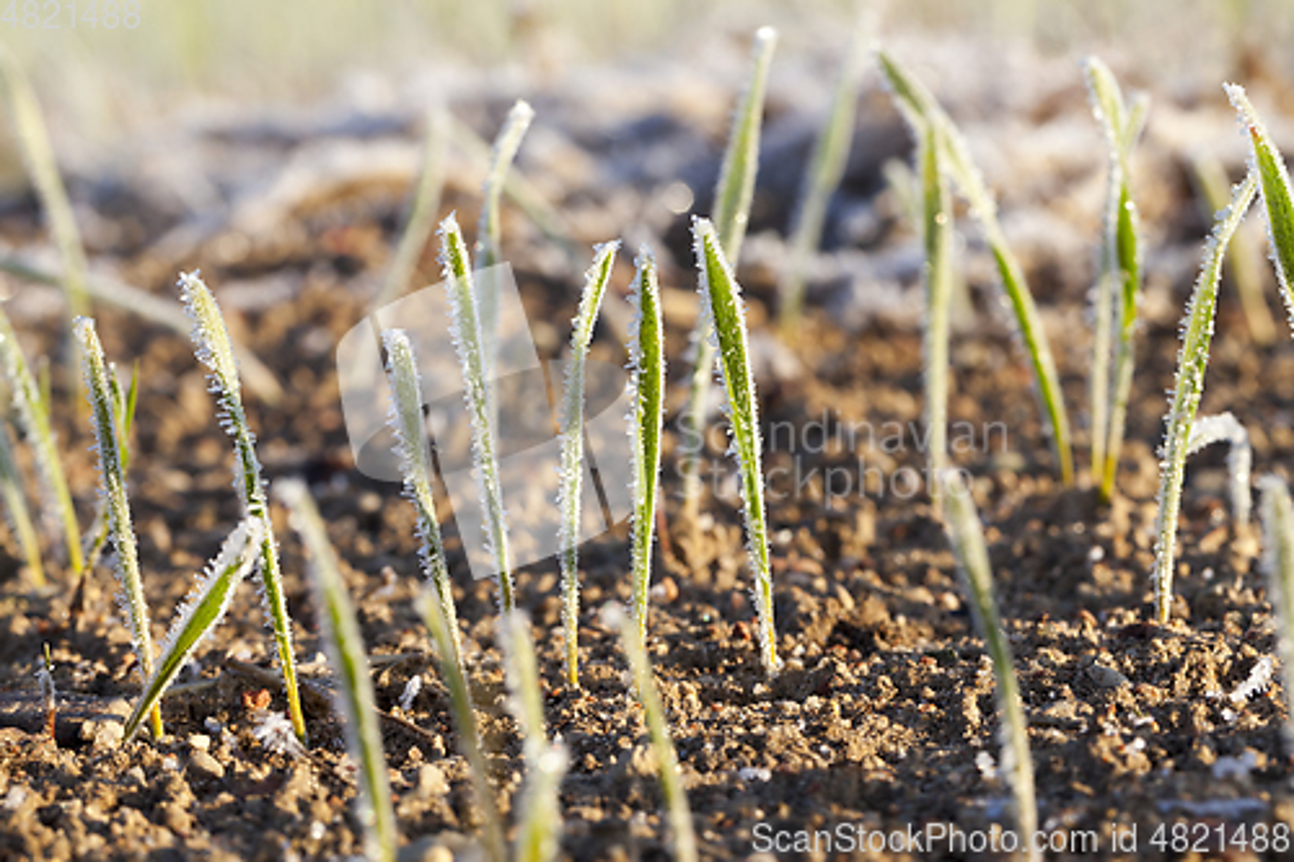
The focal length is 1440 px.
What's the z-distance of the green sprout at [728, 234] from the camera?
About 0.254 m from the camera.
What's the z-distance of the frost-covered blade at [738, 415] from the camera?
About 0.210 m from the camera.
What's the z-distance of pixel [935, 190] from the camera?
About 0.252 m from the camera.
